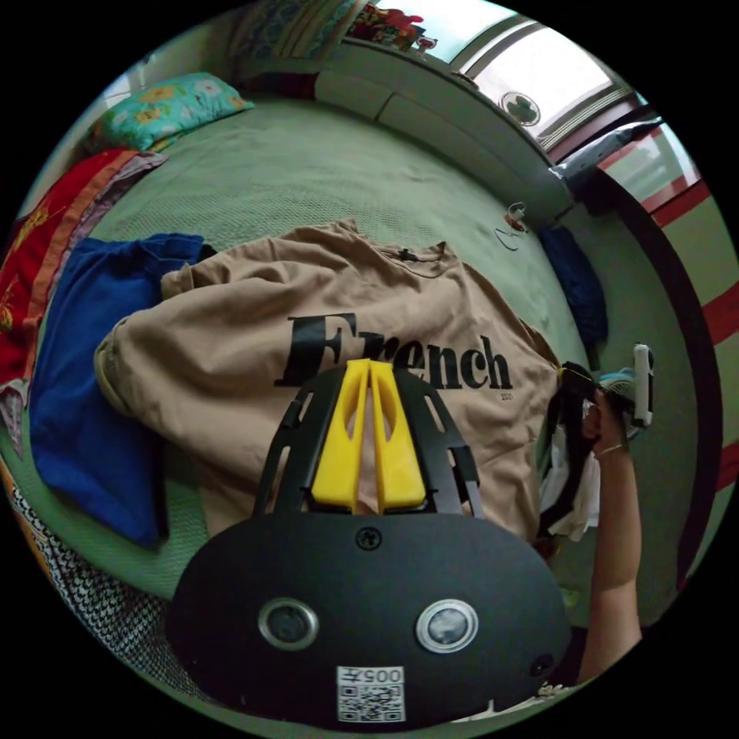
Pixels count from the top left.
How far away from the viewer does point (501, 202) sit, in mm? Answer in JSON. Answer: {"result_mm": 1002}
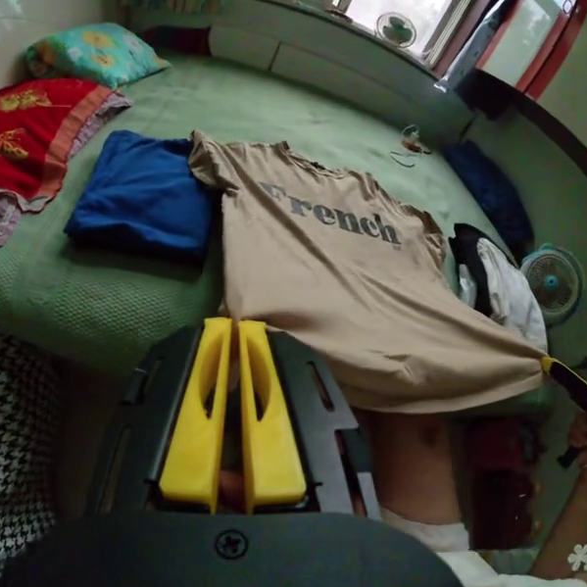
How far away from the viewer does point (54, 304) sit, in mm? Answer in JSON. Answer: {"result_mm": 340}
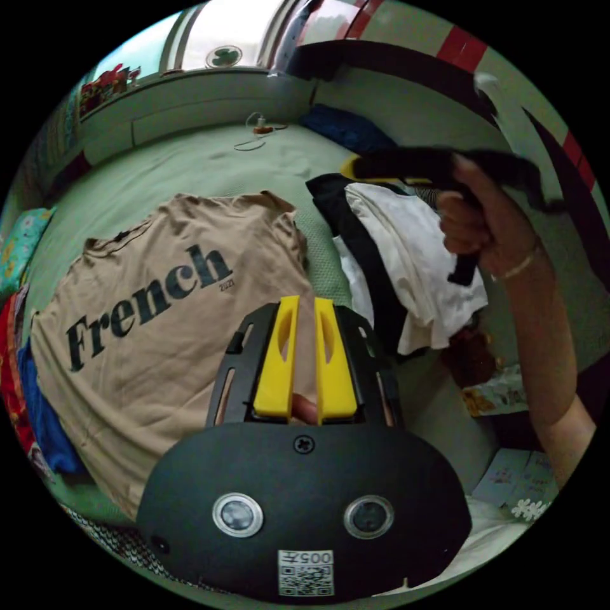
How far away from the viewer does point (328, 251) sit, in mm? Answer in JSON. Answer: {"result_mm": 393}
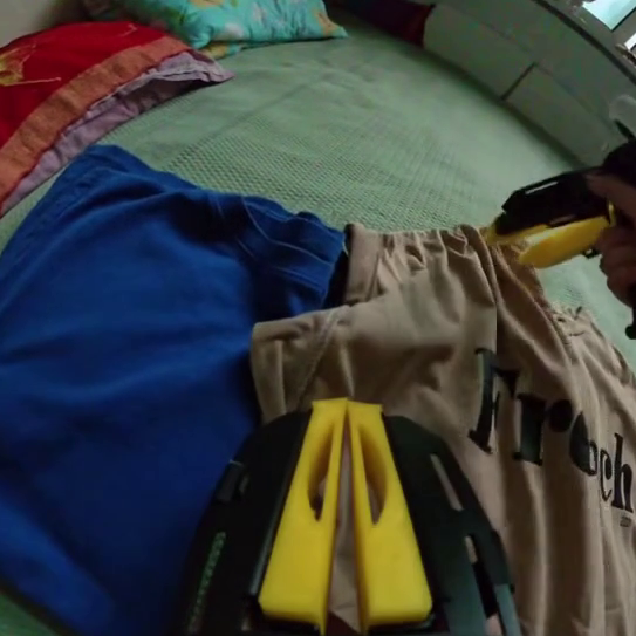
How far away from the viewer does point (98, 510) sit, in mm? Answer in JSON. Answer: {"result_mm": 163}
